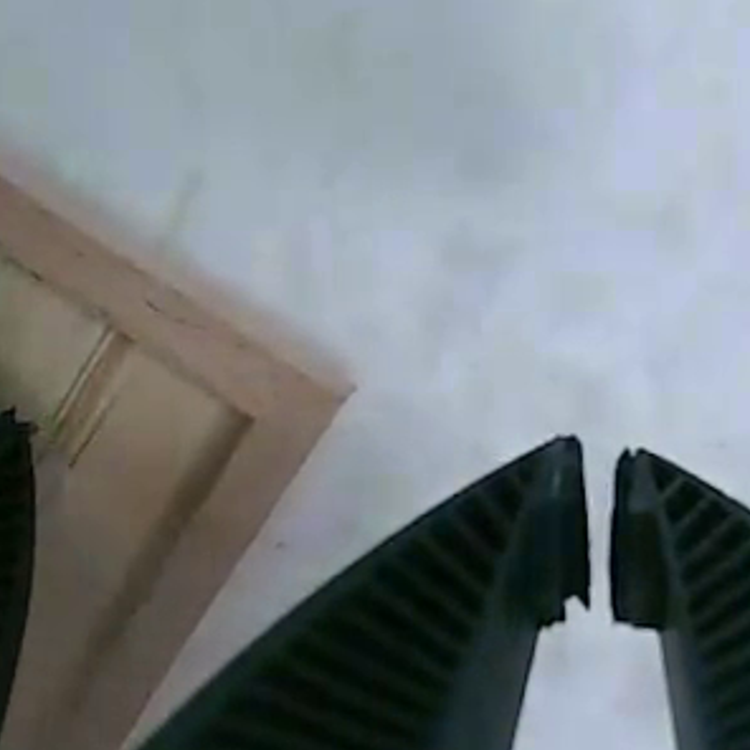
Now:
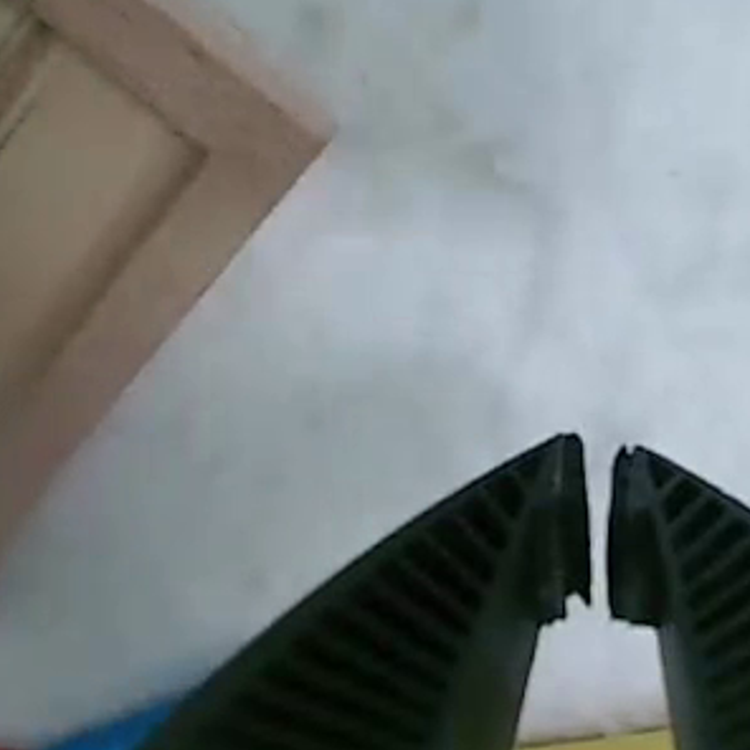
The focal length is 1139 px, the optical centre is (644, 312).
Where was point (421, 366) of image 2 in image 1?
hidden
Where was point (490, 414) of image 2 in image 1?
hidden
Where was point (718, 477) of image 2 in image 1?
hidden
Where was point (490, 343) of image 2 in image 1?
hidden
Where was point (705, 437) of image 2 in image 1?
hidden
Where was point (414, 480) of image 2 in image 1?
hidden
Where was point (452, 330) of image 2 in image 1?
hidden
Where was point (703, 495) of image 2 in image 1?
on the gripper
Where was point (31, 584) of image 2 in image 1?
out of view
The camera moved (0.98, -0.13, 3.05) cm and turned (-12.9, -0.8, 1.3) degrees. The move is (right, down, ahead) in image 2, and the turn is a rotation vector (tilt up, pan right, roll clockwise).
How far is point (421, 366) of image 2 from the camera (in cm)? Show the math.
In image 1: hidden, so can't triangulate
Depth ≈ 15.9 cm
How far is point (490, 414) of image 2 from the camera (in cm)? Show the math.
In image 1: hidden, so can't triangulate
Depth ≈ 16.2 cm
